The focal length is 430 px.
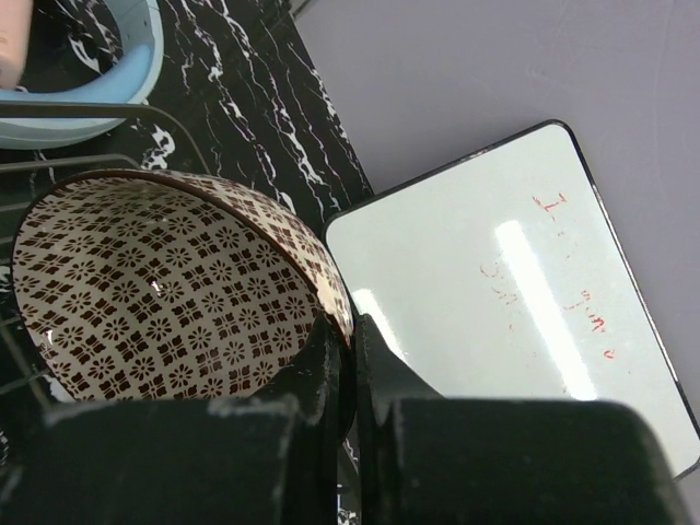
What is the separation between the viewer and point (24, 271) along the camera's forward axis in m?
0.159

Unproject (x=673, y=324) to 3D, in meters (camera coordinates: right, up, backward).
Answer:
(0.354, -0.063, -0.471)

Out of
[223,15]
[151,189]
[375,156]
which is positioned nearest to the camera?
[151,189]

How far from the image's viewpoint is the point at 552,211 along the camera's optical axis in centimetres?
44.9

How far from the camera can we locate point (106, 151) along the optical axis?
300 millimetres

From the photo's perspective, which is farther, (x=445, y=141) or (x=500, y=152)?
(x=445, y=141)

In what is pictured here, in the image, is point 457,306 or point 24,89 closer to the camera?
point 24,89

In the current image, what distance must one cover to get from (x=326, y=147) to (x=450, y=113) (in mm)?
159

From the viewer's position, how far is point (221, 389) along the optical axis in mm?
184

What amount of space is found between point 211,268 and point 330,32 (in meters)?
0.494

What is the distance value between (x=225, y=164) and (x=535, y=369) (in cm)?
36.3

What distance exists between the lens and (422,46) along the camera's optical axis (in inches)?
20.11

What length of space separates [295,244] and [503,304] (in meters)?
0.350

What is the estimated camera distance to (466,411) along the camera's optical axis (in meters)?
0.033

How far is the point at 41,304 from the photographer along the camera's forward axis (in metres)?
0.165

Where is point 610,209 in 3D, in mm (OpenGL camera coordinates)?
(282, 64, -467)

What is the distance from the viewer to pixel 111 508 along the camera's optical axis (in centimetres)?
2.9

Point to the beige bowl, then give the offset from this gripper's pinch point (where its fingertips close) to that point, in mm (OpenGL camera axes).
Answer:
[165, 295], offset (-80, 7, -36)
